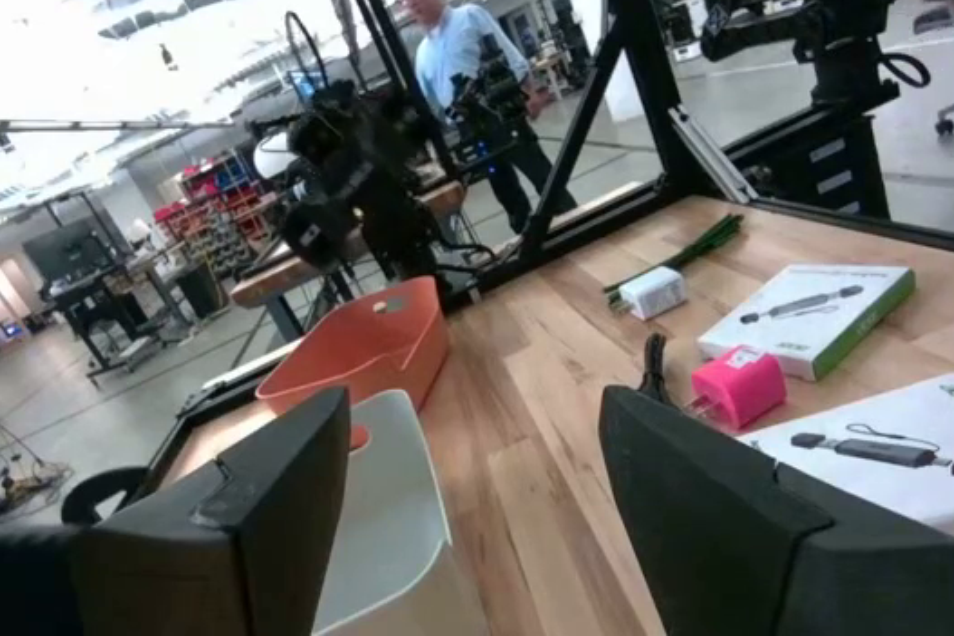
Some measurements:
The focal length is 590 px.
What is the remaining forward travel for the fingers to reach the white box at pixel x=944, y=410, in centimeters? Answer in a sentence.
For the fingertips to be even with the white box at pixel x=944, y=410, the arm must advance 15.3 centimeters.
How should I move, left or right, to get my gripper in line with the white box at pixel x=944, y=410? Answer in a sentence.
To reach the white box at pixel x=944, y=410, the hand has to go right.
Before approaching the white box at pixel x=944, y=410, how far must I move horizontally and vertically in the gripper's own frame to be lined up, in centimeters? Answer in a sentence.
To line the gripper up with the white box at pixel x=944, y=410 in its own frame, it should move 23.6 centimeters to the right and 8.4 centimeters down.
